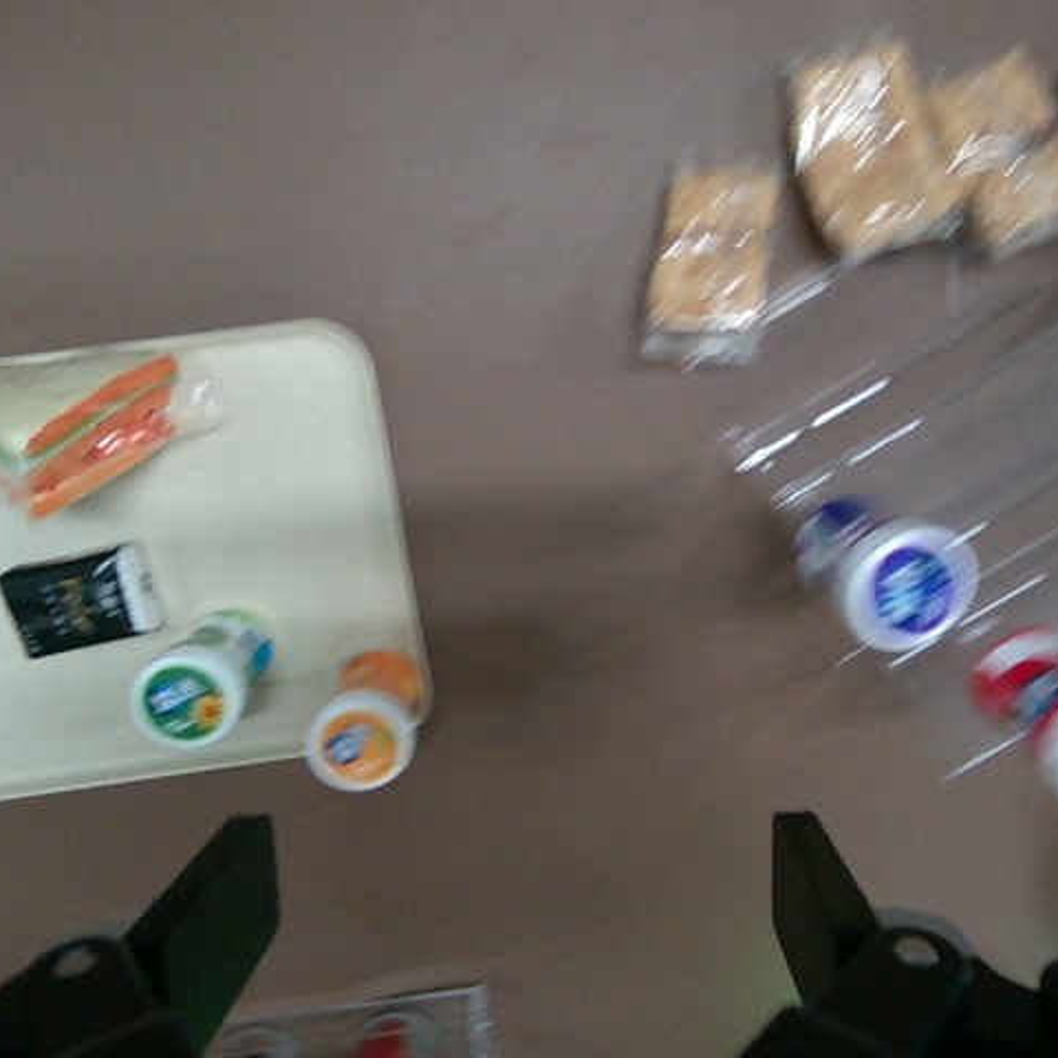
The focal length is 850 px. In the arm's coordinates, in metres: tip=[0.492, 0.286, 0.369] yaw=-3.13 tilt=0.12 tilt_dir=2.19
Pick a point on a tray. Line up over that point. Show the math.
Tray: pixel (270, 512)
Where the gripper would land: (528, 479)
Gap right in the picture ≈ -0.156 m
Gap up in the picture ≈ -0.015 m
Picture right, in the arm's axes = (cos(yaw), sin(yaw)) = (cos(-3.13), sin(-3.13)) = (-1.000, -0.012)
Picture up, in the arm's axes = (-sin(yaw), cos(yaw)) = (0.012, -1.000)
Move = gap right · picture right + gap up · picture up = -0.156 · (-1.000, -0.012) + (-0.015) · (0.012, -1.000) = (0.156, 0.017) m
Target = tip + move = (0.492, 0.286) + (0.156, 0.017) = (0.648, 0.303) m
Distance to move = √(0.156² + 0.017²) = 0.157 m
Lined up to begin with (within 0.02 m)? 0.157 ≥ 0.02, so no
